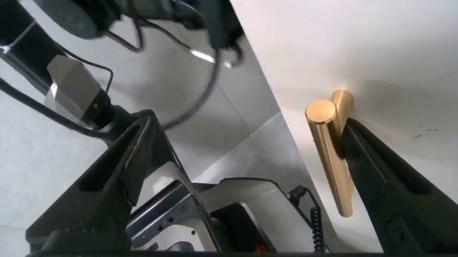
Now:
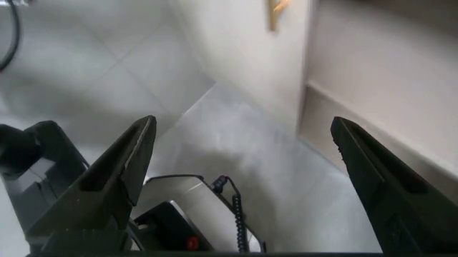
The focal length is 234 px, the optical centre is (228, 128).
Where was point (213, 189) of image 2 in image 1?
[289, 198]
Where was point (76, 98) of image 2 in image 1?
[170, 96]
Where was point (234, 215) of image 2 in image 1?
[311, 229]
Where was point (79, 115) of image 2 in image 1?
[170, 112]
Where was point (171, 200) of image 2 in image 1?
[243, 203]
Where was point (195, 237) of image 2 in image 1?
[263, 245]
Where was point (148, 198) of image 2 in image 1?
[220, 197]
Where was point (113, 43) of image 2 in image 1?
[205, 47]
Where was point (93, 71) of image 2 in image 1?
[186, 72]
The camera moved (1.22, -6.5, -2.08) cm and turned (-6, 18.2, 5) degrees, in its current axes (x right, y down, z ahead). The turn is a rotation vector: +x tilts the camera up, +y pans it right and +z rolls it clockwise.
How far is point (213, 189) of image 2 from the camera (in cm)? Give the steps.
In image 1: (289, 198)
Lens distortion: small
With the camera's turn undone = (289, 198) rotated by (6, -18.2, -5) degrees = (217, 168)
Shift in y = 168 - 189 = -21 px
Pixels from centre = 168 - 128 = 40 px
Depth = (focal length * move down - pixels from centre * move ahead) / shift = (234 * (-6.5) - 40 * (-2.08)) / (-21) = (-1521 - (-83.2)) / (-21) = -1437.8 / (-21) = 68.5 cm
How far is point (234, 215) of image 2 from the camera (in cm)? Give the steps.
In image 1: (311, 229)
Lens distortion: small
With the camera's turn undone = (311, 229) rotated by (6, -18.2, -5) degrees = (239, 192)
Shift in y = 192 - 215 = -23 px
Pixels from centre = 192 - 128 = 64 px
Depth = (focal length * move down - pixels from centre * move ahead) / shift = (234 * (-6.5) - 64 * (-2.08)) / (-23) = (-1521 - (-133.12)) / (-23) = -1387.88 / (-23) = 60.3 cm
